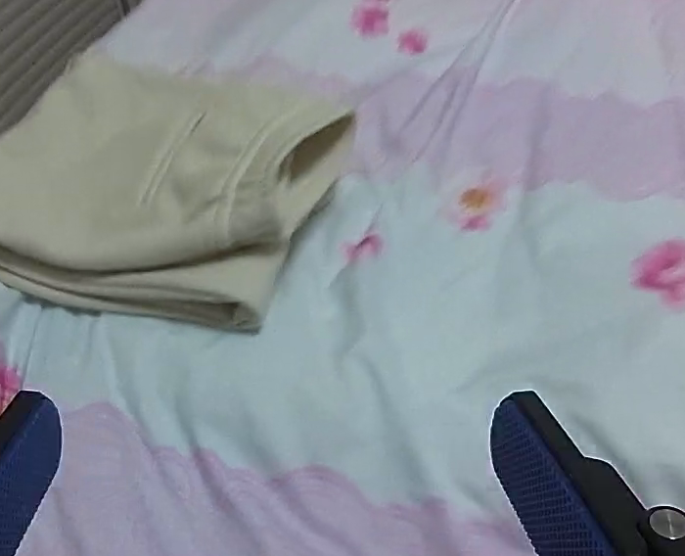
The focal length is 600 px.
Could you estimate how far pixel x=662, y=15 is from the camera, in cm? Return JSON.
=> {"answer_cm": 55.9}
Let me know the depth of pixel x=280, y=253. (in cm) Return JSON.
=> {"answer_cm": 39.3}
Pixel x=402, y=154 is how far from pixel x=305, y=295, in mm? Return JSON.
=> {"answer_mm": 156}
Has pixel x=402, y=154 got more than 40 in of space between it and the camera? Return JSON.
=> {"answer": false}
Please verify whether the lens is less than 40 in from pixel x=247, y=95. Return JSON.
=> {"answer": true}
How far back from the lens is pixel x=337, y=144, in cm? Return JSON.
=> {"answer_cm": 44.1}
